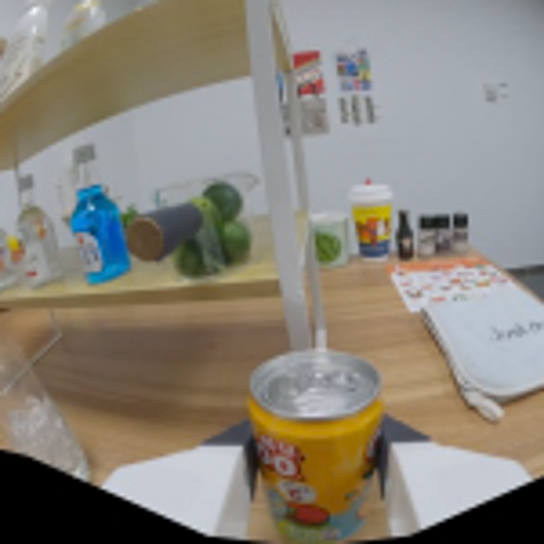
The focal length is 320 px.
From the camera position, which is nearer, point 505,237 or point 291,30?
point 291,30

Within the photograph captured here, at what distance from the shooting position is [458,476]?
6.0 centimetres

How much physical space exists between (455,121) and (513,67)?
740 millimetres

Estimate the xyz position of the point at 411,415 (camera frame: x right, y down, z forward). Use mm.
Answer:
(119, 128, 240)

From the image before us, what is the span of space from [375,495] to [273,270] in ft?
0.571

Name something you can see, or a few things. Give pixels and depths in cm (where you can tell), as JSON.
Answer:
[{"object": "unopened yellow juice can", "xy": [317, 444], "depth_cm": 8.5}, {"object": "wooden table", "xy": [230, 353], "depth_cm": 38.6}, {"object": "empty glass", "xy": [30, 408]}]

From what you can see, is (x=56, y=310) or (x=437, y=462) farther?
(x=56, y=310)

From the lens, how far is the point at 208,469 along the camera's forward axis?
0.080m

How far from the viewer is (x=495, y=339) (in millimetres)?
275

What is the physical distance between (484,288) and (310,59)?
1798 mm

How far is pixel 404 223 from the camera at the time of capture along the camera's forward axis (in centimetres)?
57.4

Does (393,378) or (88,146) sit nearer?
(88,146)

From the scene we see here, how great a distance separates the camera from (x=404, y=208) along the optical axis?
186.0cm

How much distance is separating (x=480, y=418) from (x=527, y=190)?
2279 millimetres

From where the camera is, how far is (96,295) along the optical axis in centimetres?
18.9

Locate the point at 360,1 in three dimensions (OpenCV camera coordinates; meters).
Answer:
(0.507, -1.747, 1.407)

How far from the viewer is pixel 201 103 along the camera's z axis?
1.810 m

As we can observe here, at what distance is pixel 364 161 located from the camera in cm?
179.9
